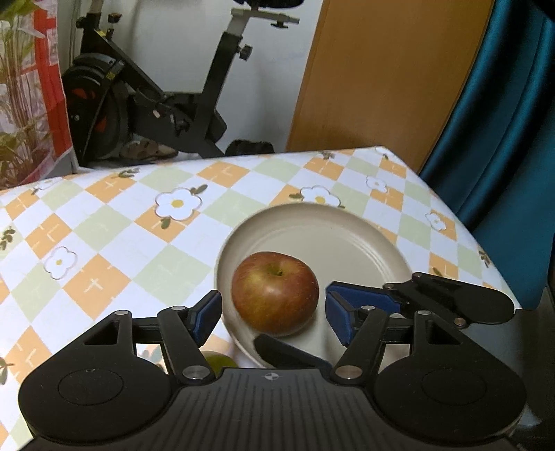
### Which one's further back, pixel x=67, y=118 or pixel x=126, y=277?
(A) pixel x=67, y=118 (B) pixel x=126, y=277
A

### Quick one: depth of pixel x=206, y=25?
(A) 7.456 m (B) 0.763 m (C) 1.632 m (D) 3.488 m
B

### how much deeper in the frame is pixel x=351, y=107 than pixel x=366, y=249
(A) 0.347 m (B) 0.173 m
B

### Checking: how far is pixel x=407, y=131 from my camera right now?
(A) 0.452 m (B) 0.861 m
A

### Estimate, in the real 3D scene, the distance from pixel x=206, y=25 to pixel x=351, y=107.
(A) 0.207 m (B) 0.405 m (C) 0.793 m (D) 1.549 m
C

### What's the camera's distance to pixel x=436, y=308?
(A) 0.077 m (B) 0.128 m
B

